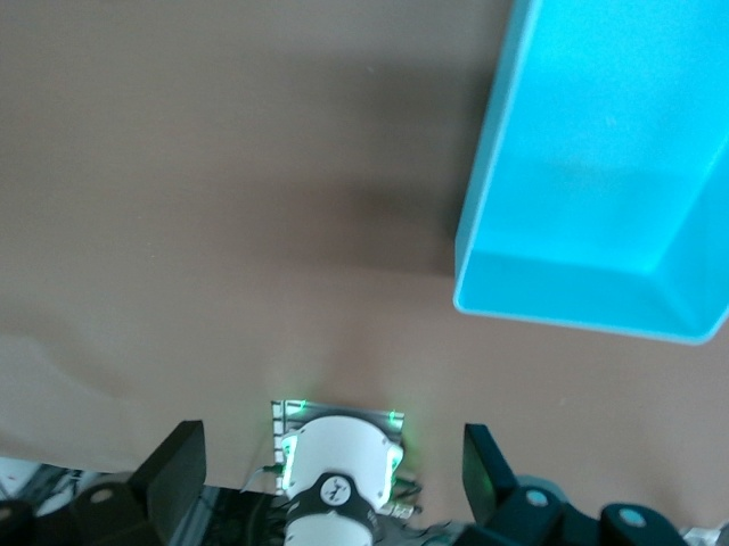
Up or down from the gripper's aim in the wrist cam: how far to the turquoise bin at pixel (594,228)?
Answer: up by 74mm
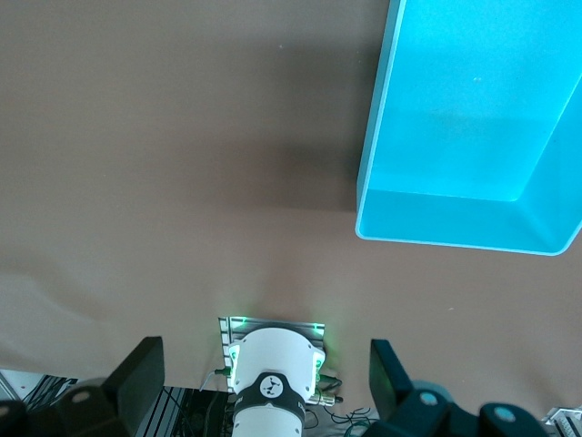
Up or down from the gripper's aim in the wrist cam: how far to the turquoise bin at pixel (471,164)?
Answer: up by 97mm
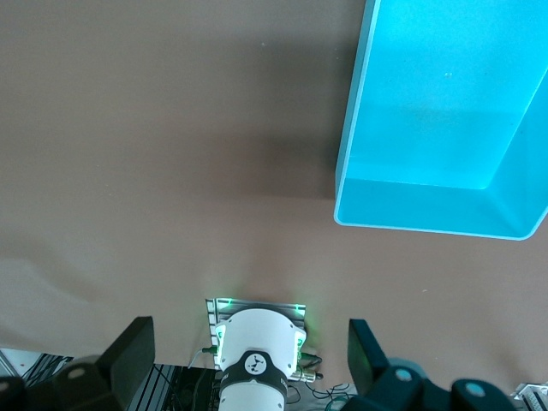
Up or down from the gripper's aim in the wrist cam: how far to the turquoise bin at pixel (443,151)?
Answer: up by 100mm
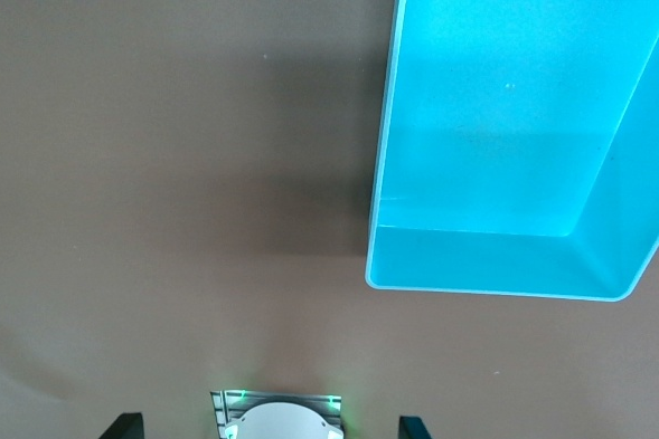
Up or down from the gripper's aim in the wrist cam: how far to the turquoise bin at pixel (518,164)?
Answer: up by 132mm
